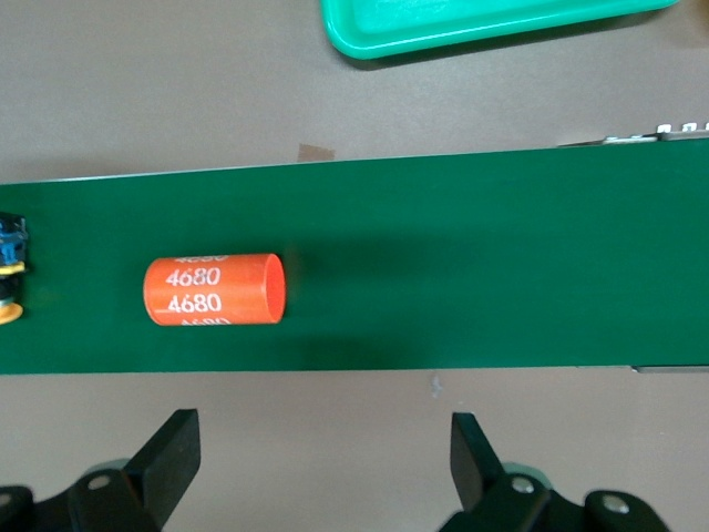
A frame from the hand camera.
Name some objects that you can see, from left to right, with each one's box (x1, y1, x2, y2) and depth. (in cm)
green plastic tray: [0, 141, 709, 374], 27.9 cm
blue black toy figure: [0, 213, 28, 325], 29.7 cm
orange cylindrical battery: [144, 254, 286, 326], 25.7 cm

